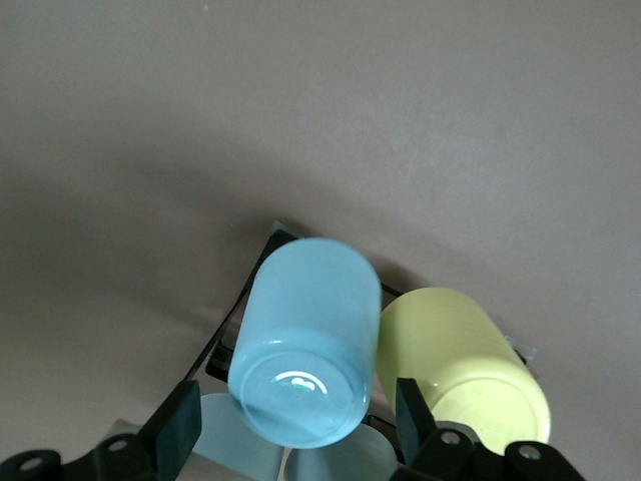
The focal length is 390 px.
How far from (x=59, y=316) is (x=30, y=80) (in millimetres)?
181

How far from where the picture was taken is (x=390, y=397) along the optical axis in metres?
0.20

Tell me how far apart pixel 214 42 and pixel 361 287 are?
0.674 ft

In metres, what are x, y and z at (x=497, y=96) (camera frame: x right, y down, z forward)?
(0.125, -0.107, 0.278)

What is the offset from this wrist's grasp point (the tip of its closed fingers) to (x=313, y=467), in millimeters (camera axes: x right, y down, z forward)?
(5, 52, 34)

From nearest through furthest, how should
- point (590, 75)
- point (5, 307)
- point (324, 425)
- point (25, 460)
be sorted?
point (25, 460)
point (324, 425)
point (590, 75)
point (5, 307)

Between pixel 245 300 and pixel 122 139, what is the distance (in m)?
0.15

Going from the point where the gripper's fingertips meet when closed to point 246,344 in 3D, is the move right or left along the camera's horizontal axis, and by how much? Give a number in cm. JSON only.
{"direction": "left", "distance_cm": 2.1}

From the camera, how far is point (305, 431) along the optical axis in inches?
6.37

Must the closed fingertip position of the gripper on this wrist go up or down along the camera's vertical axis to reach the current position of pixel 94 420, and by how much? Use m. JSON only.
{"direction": "down", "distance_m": 0.090}

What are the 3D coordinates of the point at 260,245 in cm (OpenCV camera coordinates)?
(-4.9, 0.0, 30.2)

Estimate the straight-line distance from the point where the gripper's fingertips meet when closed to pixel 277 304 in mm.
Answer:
38

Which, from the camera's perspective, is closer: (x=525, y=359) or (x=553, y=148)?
(x=553, y=148)

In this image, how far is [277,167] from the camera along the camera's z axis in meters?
0.29

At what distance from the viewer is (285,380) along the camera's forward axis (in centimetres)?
15.5

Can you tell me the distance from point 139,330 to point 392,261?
213 mm

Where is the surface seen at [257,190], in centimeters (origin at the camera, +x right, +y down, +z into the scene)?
(-5.0, -4.1, 29.3)

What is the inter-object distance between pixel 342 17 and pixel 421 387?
24.3 cm

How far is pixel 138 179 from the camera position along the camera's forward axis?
11.49 inches

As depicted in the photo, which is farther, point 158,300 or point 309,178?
point 158,300

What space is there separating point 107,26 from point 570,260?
38.5 cm

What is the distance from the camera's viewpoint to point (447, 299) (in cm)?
21.7

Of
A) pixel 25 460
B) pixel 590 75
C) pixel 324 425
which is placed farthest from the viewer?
pixel 590 75

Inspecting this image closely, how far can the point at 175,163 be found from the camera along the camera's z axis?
0.29 metres

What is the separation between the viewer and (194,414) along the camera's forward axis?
14.7 centimetres

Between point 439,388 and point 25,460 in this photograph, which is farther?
point 439,388

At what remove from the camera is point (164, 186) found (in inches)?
11.53
